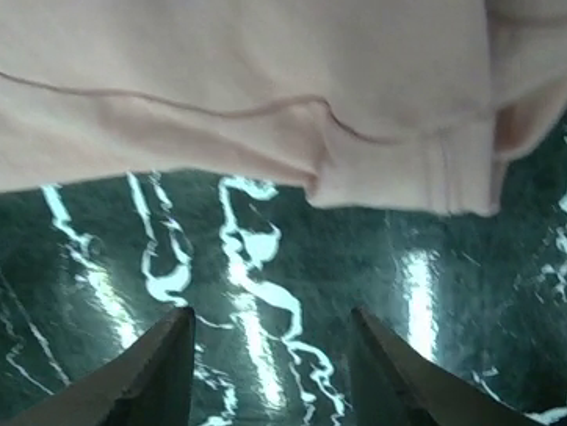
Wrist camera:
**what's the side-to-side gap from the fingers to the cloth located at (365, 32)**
Estimate: 0.9 inches to the right.

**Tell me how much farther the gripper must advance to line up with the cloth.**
About 1.8 inches, forward only.

